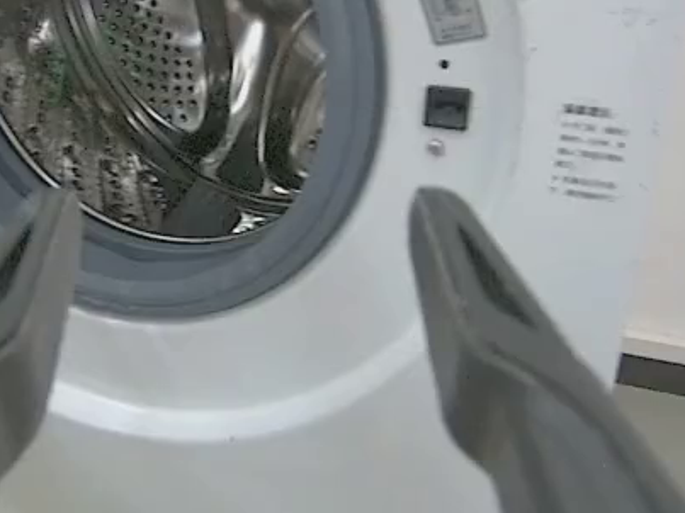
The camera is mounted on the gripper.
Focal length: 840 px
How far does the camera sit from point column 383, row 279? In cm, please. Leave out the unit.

48.0

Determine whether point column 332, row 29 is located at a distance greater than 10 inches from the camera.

Yep.

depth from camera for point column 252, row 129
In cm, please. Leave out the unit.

87.1

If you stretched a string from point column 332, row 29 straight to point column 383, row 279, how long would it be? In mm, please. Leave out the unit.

145

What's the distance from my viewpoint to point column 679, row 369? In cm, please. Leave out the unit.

99.3

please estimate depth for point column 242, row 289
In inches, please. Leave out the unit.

19.9

